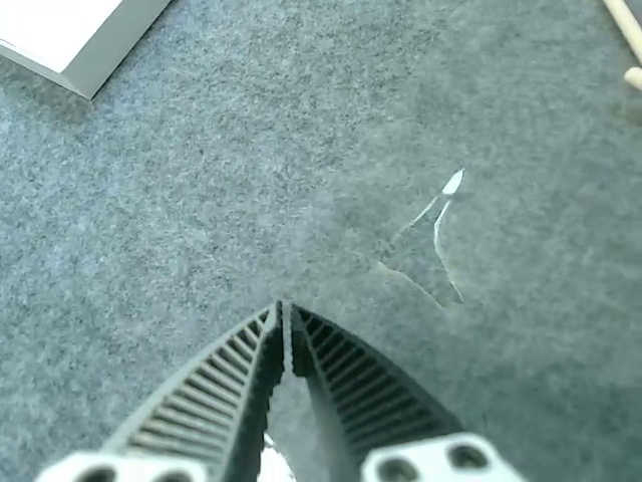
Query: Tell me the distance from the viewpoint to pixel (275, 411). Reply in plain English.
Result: Pixel (275, 411) sits about 6.3 inches away.
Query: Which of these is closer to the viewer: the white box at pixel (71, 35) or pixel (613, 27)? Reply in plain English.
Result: Pixel (613, 27) sits closer.
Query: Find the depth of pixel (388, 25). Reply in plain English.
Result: Approximately 8.4 inches.
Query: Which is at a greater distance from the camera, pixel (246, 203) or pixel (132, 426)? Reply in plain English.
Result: Pixel (246, 203) is further.
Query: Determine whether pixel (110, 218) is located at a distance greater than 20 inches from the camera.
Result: No.
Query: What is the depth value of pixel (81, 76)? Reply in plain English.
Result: Pixel (81, 76) sits about 9.2 inches away.
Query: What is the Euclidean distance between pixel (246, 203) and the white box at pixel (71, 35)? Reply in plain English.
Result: That's roughly 5.3 inches.
